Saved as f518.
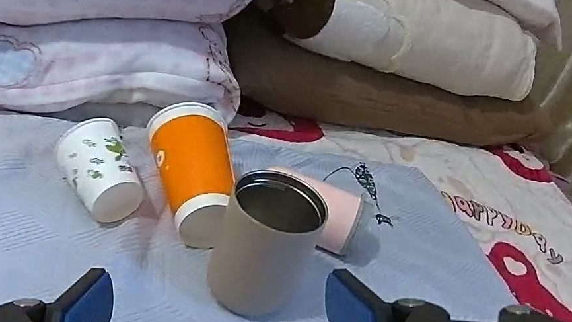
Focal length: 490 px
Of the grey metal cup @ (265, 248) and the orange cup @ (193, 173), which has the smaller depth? the grey metal cup
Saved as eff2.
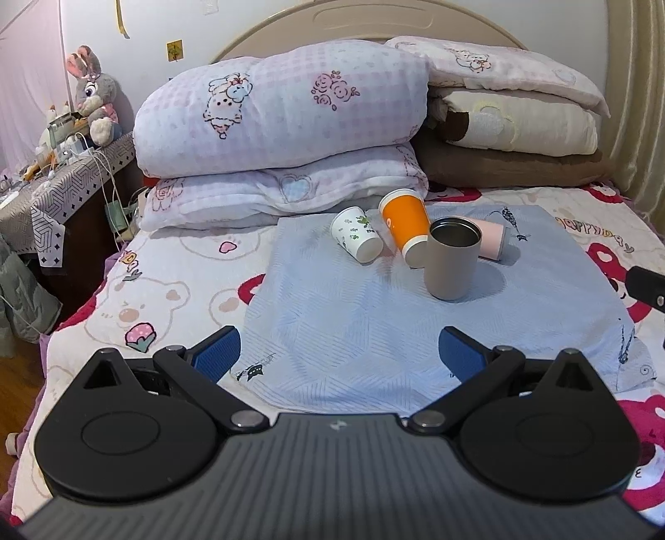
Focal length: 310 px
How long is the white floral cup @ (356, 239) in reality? 10.1 centimetres
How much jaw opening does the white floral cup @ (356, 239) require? 5.9 centimetres
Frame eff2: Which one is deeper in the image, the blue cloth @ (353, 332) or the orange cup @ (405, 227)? the orange cup
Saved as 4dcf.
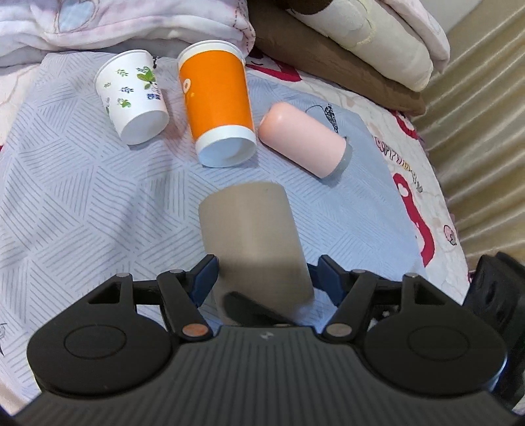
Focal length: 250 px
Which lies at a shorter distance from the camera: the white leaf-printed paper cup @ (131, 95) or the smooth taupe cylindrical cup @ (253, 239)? the smooth taupe cylindrical cup
